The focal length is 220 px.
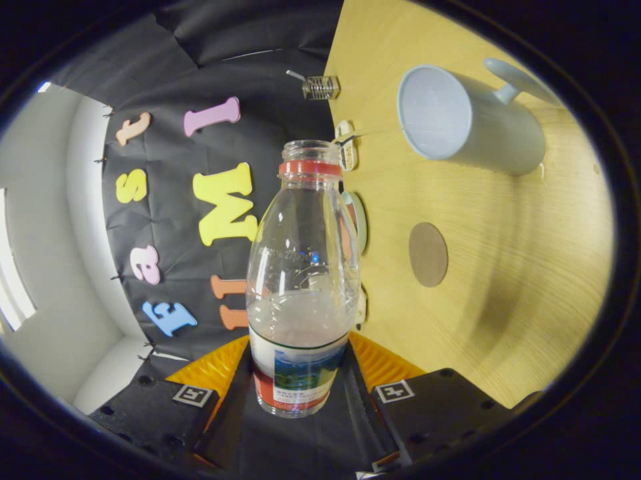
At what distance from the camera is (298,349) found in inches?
3.50

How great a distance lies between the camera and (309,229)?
0.090 meters

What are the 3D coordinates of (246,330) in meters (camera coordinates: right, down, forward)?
(-0.334, 0.479, 0.885)

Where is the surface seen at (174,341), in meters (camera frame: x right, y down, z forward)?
(-0.839, 0.683, 0.940)

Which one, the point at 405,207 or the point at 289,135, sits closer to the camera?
the point at 405,207

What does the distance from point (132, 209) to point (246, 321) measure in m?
0.847

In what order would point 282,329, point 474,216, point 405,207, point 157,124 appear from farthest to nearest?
point 157,124
point 405,207
point 474,216
point 282,329

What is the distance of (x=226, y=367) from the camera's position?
0.084 metres

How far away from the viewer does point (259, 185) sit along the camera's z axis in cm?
76.5

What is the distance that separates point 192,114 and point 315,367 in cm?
105.1

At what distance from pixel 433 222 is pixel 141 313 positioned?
1.476 meters

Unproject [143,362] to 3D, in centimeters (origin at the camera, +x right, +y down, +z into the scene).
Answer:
(-109.3, 89.6, 81.8)

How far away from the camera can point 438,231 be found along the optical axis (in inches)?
10.46

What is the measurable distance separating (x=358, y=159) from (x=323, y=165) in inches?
18.54

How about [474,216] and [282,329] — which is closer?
[282,329]

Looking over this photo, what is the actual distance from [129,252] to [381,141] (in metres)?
1.230

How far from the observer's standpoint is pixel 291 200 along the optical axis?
91 mm

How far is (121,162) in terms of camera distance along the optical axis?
689 mm

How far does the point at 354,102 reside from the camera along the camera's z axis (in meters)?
0.430

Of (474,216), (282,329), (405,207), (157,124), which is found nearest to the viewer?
(282,329)

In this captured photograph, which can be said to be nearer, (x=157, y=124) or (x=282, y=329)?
(x=282, y=329)

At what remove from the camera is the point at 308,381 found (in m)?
0.095

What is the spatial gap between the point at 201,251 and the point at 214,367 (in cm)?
85.9
